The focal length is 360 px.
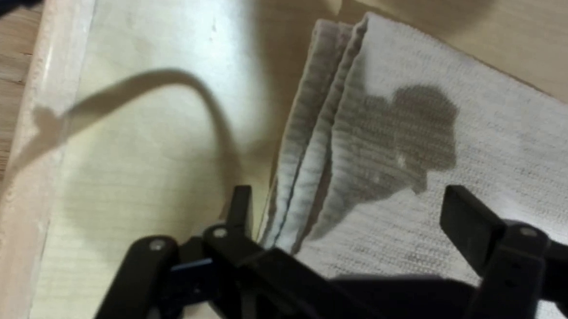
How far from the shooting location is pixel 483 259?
13.0 cm

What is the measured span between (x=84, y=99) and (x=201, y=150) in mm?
53

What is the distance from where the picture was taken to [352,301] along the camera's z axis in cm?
7.7

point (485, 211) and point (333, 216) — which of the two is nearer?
point (485, 211)

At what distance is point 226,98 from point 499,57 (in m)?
0.173

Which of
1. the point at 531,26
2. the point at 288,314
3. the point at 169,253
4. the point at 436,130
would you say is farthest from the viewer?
the point at 531,26

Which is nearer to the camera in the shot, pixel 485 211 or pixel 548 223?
pixel 485 211

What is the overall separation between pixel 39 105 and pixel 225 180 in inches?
3.25

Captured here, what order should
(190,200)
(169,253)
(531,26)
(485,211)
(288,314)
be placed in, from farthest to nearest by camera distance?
(531,26) → (190,200) → (485,211) → (169,253) → (288,314)

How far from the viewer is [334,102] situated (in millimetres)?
176

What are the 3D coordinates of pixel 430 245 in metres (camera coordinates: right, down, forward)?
(0.076, 0.045, 0.185)

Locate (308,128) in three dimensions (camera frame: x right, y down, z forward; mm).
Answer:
(12, -15, 176)

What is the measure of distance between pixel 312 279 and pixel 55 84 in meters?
0.135

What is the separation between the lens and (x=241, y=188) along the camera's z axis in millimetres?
151

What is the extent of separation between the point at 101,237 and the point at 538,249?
0.160 m

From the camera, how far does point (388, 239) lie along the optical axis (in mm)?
181

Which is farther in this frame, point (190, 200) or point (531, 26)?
point (531, 26)

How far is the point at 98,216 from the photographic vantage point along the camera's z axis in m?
0.150

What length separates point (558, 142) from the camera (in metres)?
0.204

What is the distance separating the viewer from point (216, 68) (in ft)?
0.561

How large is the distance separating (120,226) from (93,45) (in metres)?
0.080

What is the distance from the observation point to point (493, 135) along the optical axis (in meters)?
0.197

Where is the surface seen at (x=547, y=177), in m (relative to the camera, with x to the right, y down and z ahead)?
(0.149, 0.010, 0.202)
